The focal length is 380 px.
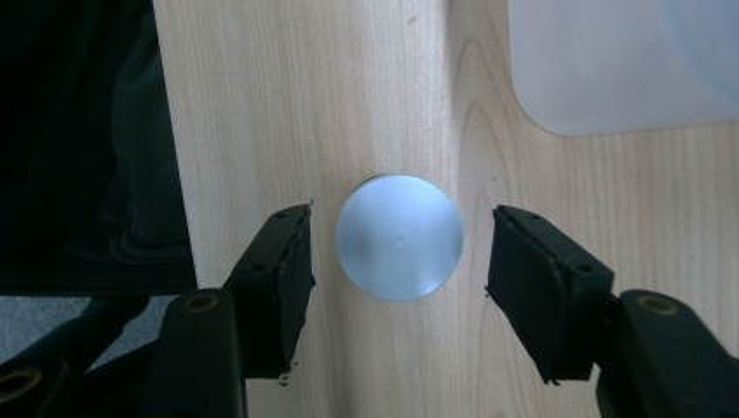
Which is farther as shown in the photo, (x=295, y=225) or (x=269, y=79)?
(x=269, y=79)

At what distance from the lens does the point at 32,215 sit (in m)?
0.238

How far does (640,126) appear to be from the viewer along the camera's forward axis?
16.7cm

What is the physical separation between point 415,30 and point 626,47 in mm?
92

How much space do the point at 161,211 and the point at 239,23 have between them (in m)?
0.159

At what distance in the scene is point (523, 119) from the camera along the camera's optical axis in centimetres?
16.6

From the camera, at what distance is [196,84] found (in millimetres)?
163

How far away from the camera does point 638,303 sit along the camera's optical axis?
0.217 feet

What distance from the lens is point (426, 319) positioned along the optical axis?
0.575 ft

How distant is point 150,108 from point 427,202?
211 millimetres

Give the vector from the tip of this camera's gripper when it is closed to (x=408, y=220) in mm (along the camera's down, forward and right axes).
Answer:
(-5, 1, 3)

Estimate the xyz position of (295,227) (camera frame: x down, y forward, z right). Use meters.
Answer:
(0.004, 0.091, -0.017)

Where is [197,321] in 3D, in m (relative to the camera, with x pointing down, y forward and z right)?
(0.019, 0.063, -0.028)

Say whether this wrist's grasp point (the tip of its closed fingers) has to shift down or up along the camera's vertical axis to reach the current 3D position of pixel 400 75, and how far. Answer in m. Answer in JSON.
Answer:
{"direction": "up", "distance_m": 0.066}

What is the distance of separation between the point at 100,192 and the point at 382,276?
0.241 metres

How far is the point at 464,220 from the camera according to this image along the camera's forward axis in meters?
0.171

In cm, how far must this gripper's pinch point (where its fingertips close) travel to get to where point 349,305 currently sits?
7.4

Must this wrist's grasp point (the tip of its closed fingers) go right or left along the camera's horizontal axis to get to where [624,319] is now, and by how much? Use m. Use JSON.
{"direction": "right", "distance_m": 0.035}

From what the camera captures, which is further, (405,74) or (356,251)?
(405,74)

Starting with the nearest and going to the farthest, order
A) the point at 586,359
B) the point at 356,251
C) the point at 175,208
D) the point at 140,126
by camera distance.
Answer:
the point at 586,359 → the point at 356,251 → the point at 140,126 → the point at 175,208

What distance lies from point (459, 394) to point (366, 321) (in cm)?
5.7

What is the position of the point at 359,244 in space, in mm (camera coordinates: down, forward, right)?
(11, 115, -2)

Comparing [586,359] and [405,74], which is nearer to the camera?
[586,359]

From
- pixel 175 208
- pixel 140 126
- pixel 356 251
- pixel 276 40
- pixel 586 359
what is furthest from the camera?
pixel 175 208

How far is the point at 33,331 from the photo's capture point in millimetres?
857

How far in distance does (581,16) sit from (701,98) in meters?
0.065

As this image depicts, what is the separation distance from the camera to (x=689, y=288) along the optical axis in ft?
0.577
